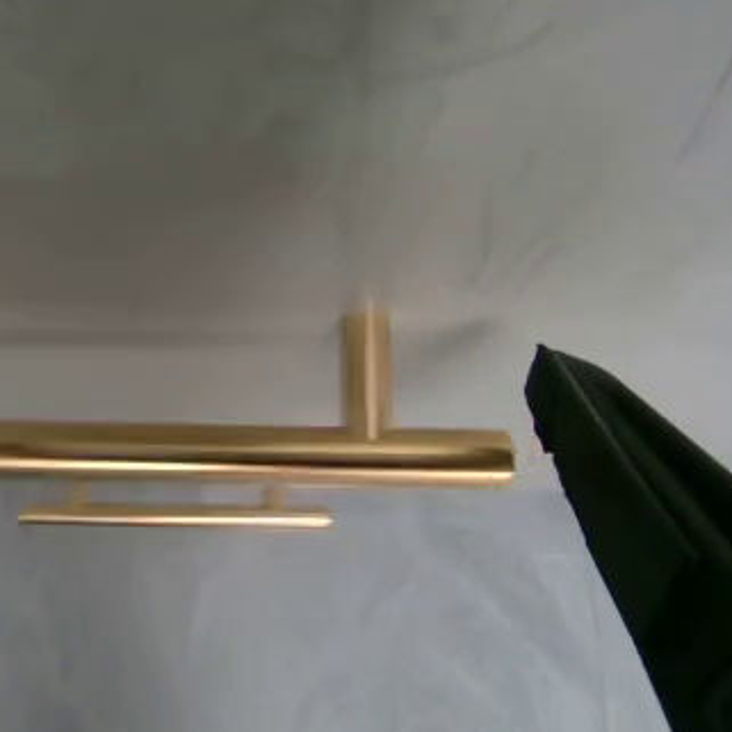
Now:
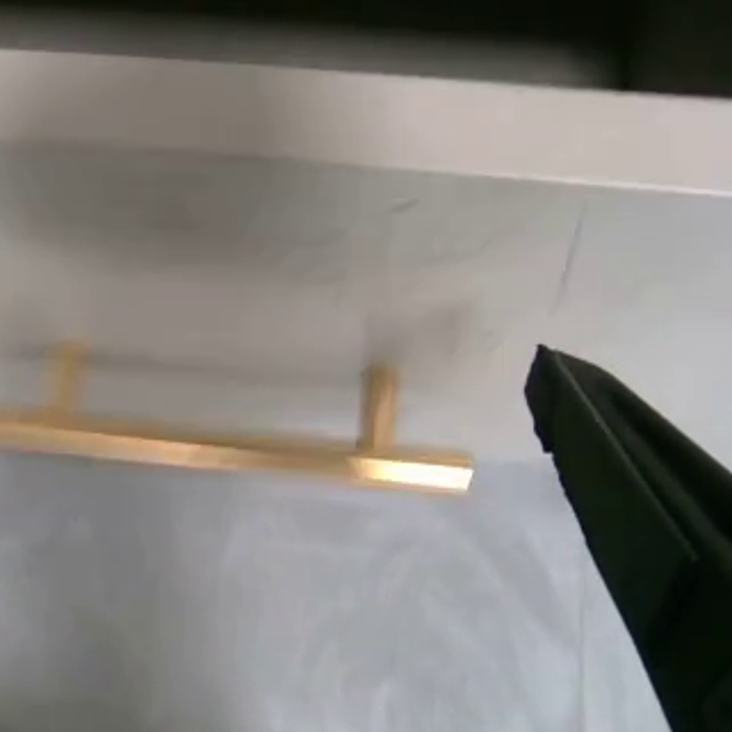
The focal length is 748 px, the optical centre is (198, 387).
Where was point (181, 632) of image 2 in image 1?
[149, 705]
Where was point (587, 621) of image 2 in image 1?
[606, 654]
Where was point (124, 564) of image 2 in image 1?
[78, 632]
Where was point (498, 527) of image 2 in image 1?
[500, 556]
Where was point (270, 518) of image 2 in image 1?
[241, 567]
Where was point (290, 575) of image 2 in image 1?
[269, 630]
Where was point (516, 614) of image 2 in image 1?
[527, 653]
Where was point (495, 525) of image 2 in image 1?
[497, 554]
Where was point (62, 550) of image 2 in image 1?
[6, 622]
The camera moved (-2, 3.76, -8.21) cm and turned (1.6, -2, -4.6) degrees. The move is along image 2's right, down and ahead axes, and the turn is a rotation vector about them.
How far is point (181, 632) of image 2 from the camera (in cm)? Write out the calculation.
Match in image 1: (149, 705)
Lens distortion: small
Corrected for the turn = (149, 705) rotated by (-1.6, 2, 4.6) degrees = (148, 725)
Parallax in y = 725 - 632 = 93 px
Pixels from centre = 725 - 387 = 338 px
Depth = (focal length * move down - pixels from centre * move ahead) / parallax = (748 * 3.76 - 338 * (-8.21)) / 93 = (2812.48 - (-2774.98)) / 93 = 5587.46 / 93 = 60.1 cm
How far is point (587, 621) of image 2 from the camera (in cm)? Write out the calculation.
Match in image 1: (606, 654)
Lens distortion: small
Corrected for the turn = (606, 654) rotated by (-1.6, 2, 4.6) degrees = (621, 717)
Parallax in y = 717 - 621 = 96 px
Pixels from centre = 717 - 387 = 330 px
Depth = (focal length * move down - pixels from centre * move ahead) / parallax = (748 * 3.76 - 330 * (-8.21)) / 96 = (2812.48 - (-2709.3)) / 96 = 5521.78 / 96 = 57.5 cm
